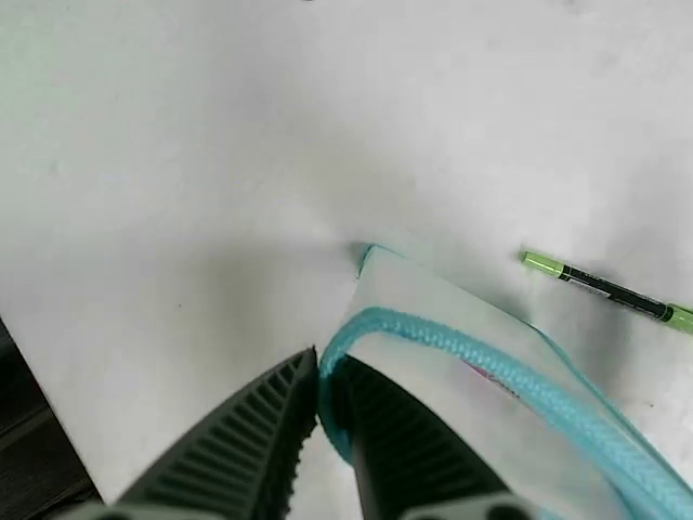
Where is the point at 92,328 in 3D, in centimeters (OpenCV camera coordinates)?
(-15.4, 4.1, 29.8)

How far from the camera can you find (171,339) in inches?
11.72

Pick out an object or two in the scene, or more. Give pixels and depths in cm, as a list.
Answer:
- pen (606, 288): 30.7 cm
- white table (162, 163): 31.2 cm
- pouch (433, 298): 27.4 cm

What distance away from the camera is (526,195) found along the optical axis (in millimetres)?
320

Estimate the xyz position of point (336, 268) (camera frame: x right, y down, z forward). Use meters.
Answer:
(-0.006, 0.004, 0.305)

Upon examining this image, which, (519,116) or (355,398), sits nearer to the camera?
(355,398)

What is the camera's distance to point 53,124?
31.3 centimetres

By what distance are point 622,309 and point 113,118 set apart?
0.345 meters

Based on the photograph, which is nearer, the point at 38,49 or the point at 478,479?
the point at 478,479

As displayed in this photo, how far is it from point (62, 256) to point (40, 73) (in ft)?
0.401

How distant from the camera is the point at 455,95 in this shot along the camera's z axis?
33.3 cm

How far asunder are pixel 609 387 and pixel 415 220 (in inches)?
6.18

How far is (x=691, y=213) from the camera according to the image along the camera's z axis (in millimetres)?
326

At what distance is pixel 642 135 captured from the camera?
1.094ft

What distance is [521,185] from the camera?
321 mm

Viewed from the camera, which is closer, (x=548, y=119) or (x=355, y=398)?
(x=355, y=398)

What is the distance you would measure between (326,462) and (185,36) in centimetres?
29.0

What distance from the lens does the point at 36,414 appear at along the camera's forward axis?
1.008ft
